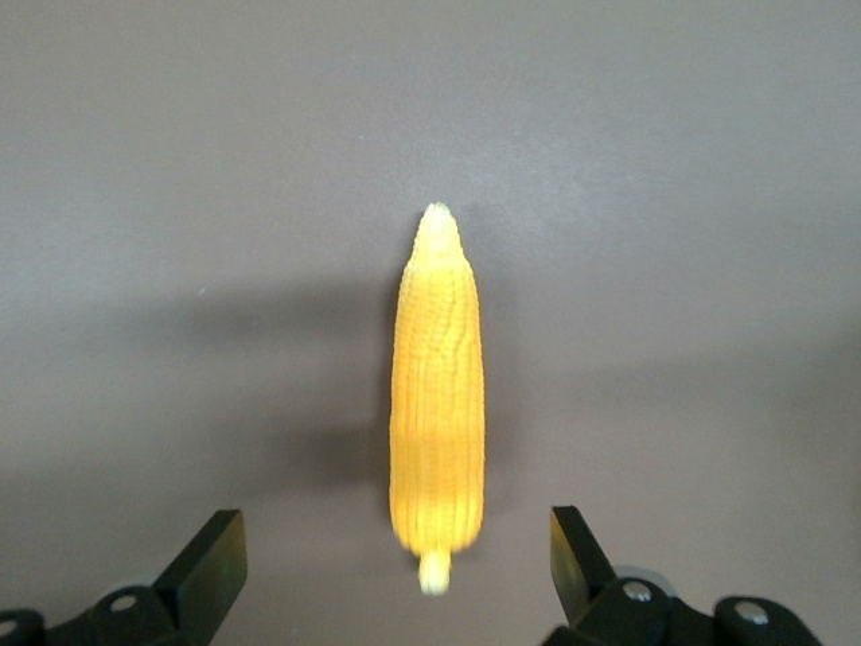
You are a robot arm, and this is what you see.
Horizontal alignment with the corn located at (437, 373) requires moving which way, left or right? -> The answer is right.
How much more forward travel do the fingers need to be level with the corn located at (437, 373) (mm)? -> It's 86 millimetres.
